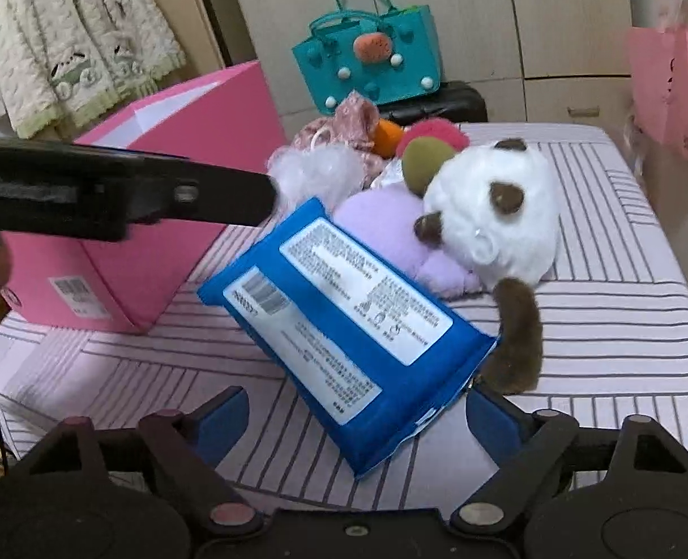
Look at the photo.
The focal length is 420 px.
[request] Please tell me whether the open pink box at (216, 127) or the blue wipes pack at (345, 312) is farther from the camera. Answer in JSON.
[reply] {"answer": "open pink box"}
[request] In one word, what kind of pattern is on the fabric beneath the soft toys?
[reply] Lines
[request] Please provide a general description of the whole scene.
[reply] Several soft toys are piled on a surface covered with striped fabric, with a packet bearing printed labels in front of them. A large pink container stands to the left, and a teal bag with decorations is in the background. Dark parts of a gripper are visible at the edges of the view.
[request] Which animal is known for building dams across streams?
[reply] The beaver
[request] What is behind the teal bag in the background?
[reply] Pale cabinet panels
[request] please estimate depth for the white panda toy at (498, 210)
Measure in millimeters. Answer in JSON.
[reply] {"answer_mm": 180}
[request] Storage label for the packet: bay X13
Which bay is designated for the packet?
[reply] Bay X13
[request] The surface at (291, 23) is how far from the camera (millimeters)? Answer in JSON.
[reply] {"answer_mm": 961}
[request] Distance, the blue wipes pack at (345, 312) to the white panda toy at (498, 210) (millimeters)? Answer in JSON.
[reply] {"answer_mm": 84}
